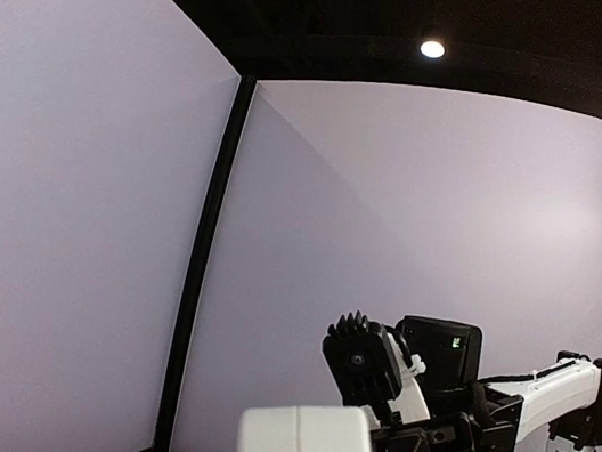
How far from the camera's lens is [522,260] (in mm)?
655

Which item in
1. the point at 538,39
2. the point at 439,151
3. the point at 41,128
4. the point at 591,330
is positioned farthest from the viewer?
the point at 538,39

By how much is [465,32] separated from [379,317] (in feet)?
7.720

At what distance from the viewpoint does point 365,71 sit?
276.9 cm

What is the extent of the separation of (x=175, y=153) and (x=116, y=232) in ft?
0.691

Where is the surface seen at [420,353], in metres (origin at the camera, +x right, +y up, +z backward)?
(0.093, -0.098, -0.284)

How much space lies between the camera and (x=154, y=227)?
0.755 m

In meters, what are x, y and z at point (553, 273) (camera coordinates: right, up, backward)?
(0.476, -0.085, -0.628)

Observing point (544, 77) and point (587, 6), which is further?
point (544, 77)

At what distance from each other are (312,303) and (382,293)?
0.144m

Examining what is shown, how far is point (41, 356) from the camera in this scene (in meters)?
0.517

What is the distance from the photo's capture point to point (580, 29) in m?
1.789

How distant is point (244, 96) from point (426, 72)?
2096 millimetres

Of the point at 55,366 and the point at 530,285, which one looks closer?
the point at 55,366

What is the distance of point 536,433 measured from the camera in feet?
1.853

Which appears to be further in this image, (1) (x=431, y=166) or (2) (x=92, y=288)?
(1) (x=431, y=166)

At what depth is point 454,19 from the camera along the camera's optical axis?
2.221 meters

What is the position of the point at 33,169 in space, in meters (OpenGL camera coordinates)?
(-0.390, 0.086, -0.476)

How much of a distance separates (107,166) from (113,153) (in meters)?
0.025

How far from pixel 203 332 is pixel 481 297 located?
608mm

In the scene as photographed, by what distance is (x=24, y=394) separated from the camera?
0.481 m

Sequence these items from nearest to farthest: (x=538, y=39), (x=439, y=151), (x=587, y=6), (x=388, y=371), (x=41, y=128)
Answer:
(x=388, y=371), (x=41, y=128), (x=439, y=151), (x=587, y=6), (x=538, y=39)

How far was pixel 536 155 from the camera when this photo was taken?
67.8 cm
